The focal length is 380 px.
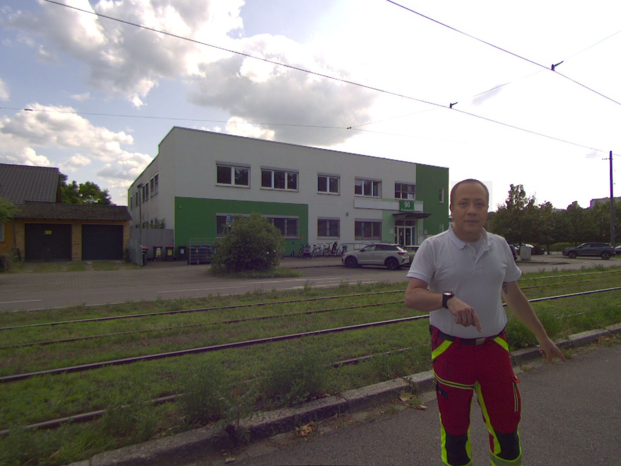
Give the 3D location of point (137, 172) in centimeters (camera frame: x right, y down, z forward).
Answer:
(-1915, -649, 4298)

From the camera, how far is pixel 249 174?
30.5 m

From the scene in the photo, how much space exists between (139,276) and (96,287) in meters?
3.65

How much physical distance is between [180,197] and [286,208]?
28.3 ft

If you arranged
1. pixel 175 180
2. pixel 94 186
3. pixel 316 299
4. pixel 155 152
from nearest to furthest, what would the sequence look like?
pixel 316 299
pixel 175 180
pixel 155 152
pixel 94 186

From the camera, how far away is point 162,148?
30.6 meters

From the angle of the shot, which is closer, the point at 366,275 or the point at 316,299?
the point at 316,299

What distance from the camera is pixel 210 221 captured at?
94.6ft

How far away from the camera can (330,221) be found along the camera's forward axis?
36548mm

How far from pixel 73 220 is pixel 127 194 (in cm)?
3109

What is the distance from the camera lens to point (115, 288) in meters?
12.4

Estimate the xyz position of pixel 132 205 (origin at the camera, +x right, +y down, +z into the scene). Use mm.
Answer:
(-21611, -3191, 47191)

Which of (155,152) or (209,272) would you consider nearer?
(209,272)

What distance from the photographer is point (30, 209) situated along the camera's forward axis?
2363 centimetres

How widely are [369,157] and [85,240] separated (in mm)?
24587

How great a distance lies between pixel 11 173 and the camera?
2978cm

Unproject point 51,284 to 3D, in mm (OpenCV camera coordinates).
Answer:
(-9121, 1765, 13691)

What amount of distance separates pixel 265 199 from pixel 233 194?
2680 mm

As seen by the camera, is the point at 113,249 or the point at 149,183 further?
the point at 149,183

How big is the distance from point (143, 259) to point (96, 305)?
16.5 meters

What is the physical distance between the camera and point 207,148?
2879cm

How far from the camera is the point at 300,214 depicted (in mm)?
32804

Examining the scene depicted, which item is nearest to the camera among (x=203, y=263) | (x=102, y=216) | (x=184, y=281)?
(x=184, y=281)
